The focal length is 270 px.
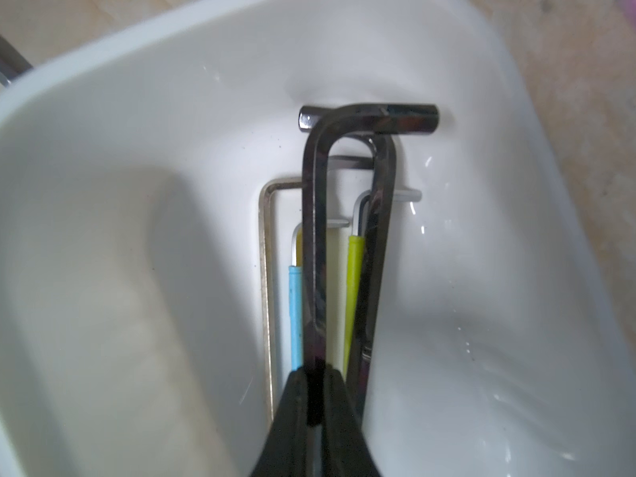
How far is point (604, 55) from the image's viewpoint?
0.16 metres

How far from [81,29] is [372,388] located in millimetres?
214

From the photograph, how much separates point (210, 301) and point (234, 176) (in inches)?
2.21

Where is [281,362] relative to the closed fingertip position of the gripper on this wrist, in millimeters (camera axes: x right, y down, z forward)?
(-13, 8, 36)

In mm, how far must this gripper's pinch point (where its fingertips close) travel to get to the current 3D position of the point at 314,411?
9

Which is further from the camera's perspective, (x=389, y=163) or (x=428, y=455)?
(x=428, y=455)

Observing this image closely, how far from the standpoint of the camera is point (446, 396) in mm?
140

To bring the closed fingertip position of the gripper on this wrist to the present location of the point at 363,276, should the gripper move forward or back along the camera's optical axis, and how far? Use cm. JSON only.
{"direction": "forward", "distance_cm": 3.0}

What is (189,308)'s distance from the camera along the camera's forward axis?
12.3 cm

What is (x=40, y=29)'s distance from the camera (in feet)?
0.38

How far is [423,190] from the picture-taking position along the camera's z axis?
5.34 inches

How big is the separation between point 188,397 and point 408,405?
0.11 m

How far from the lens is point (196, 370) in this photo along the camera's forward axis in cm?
12.4

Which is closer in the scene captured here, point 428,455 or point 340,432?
point 340,432

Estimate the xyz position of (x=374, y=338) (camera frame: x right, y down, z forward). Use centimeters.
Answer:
(2.8, 4.6, 13.7)

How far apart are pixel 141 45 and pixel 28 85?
2.5 centimetres

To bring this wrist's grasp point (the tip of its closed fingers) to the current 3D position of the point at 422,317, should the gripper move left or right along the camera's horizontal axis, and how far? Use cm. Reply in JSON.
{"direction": "right", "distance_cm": 5.7}

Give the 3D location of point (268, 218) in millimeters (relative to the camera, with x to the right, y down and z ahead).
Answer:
(-24, -9, 127)

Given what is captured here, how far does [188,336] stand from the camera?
0.12 meters

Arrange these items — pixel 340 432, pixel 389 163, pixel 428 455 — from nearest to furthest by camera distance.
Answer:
pixel 340 432, pixel 389 163, pixel 428 455

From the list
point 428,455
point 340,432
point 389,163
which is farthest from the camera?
point 428,455

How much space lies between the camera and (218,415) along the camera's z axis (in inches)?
5.01

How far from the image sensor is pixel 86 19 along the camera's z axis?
11.8cm

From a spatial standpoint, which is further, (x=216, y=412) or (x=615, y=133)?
(x=615, y=133)

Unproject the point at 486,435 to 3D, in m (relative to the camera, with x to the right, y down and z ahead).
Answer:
(0.084, 0.093, 0.142)

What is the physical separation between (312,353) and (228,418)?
0.07 meters

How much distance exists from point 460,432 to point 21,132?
0.653 ft
